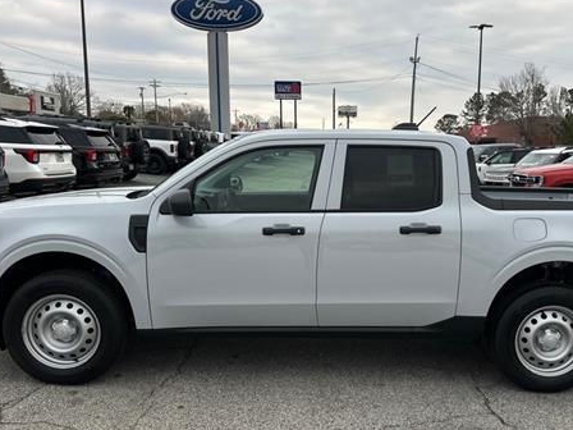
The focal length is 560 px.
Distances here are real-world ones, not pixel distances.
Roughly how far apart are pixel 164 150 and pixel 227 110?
11034 mm

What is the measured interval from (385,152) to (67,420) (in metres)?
2.61

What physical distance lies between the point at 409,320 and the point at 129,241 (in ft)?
6.31

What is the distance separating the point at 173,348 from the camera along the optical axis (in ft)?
15.2

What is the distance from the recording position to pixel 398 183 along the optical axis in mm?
3713

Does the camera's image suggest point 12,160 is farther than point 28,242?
Yes

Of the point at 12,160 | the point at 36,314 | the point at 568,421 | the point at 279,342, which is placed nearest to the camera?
the point at 568,421

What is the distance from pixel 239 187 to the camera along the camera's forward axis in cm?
384

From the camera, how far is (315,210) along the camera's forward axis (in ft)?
12.1

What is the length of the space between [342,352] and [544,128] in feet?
205

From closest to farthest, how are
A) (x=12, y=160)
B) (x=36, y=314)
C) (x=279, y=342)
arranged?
(x=36, y=314), (x=279, y=342), (x=12, y=160)

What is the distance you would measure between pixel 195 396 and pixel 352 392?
3.47ft

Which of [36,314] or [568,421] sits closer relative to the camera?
[568,421]

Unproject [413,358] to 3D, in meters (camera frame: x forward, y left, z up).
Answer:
(4.33, -1.00, -1.14)

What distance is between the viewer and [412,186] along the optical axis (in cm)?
370

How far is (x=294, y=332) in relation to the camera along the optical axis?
379 cm

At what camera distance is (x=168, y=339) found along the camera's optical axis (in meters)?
4.78

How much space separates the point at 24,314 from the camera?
3887mm

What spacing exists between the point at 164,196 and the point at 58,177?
919 centimetres

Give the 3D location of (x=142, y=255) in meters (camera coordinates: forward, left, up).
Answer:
(3.75, 0.93, -0.27)

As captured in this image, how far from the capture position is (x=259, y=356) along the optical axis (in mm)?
4426

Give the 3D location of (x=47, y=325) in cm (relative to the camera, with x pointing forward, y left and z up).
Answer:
(395, 162, -76)

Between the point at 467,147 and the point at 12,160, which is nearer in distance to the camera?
the point at 467,147
